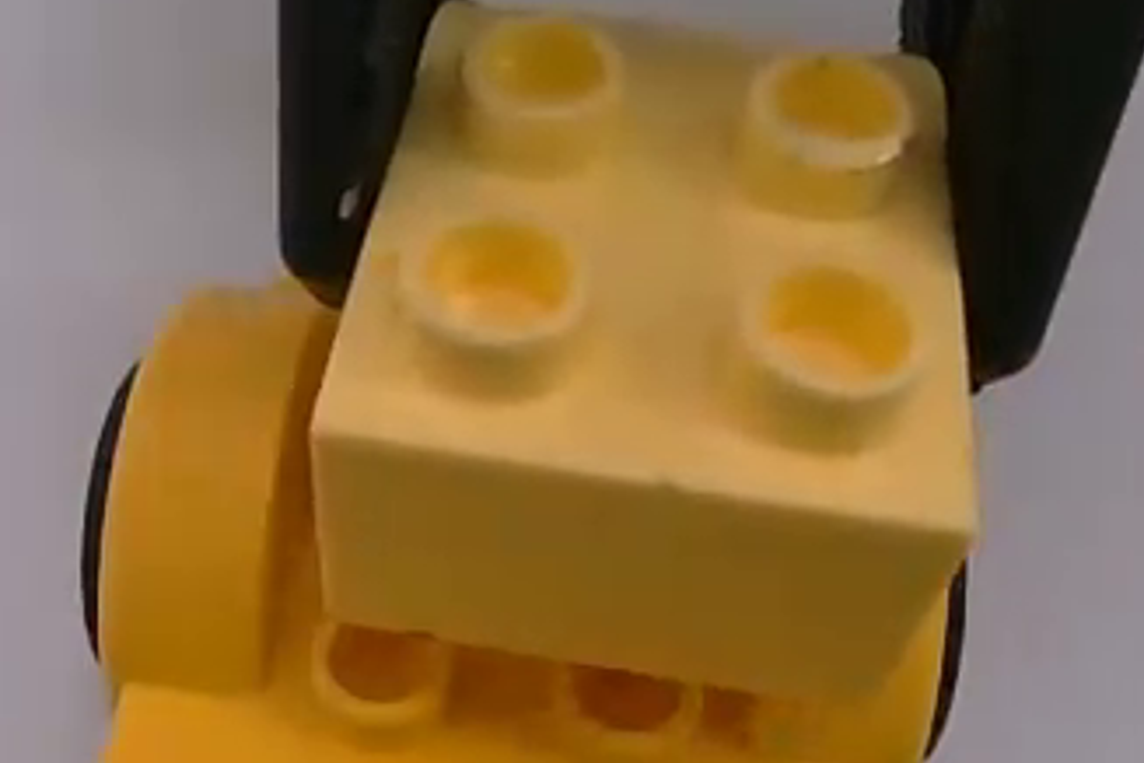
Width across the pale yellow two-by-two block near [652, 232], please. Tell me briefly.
Around 3.2 centimetres across.
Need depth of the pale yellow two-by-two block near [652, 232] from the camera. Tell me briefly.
Depth: 7.6 centimetres.
